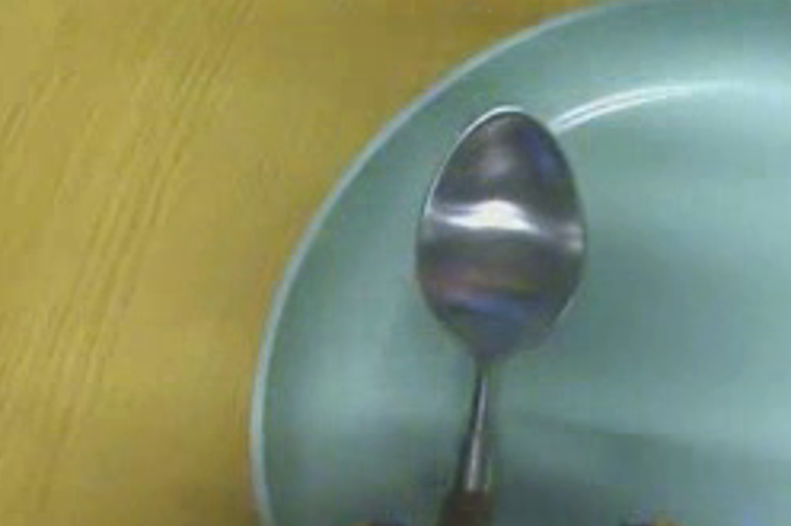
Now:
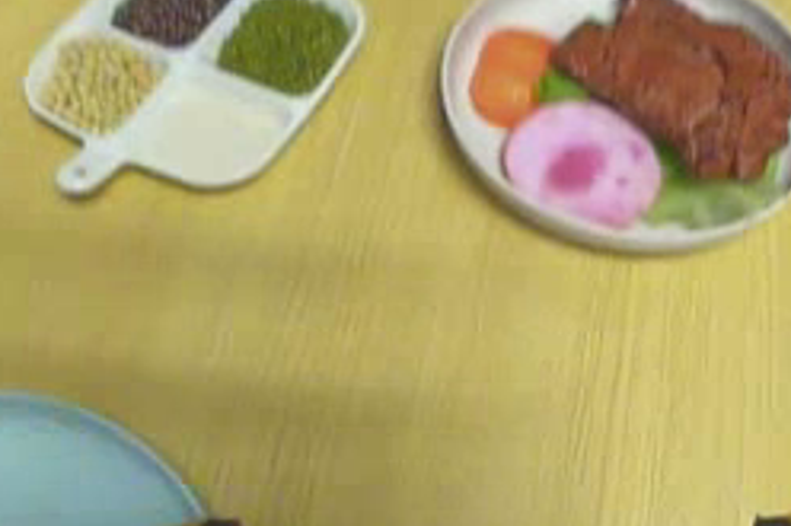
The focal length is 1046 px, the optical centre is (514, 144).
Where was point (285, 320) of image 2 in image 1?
out of view
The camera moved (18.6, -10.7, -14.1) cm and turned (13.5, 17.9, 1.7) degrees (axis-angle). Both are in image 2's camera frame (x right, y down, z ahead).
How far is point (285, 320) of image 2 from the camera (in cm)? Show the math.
Match in image 1: out of view, so can't triangulate
Estimated depth ~ 45.7 cm
